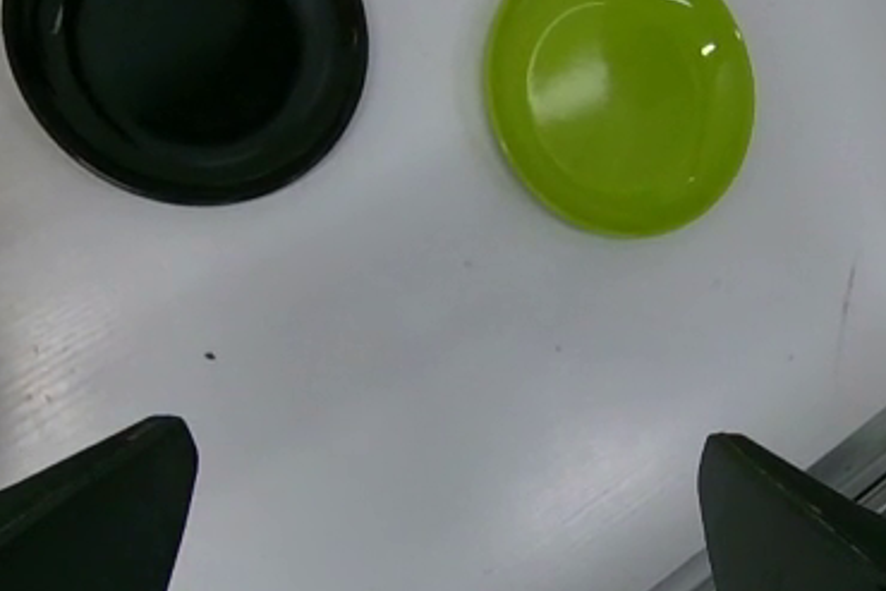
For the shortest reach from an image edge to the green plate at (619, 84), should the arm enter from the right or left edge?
Right
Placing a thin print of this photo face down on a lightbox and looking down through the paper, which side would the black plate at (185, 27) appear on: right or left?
Right
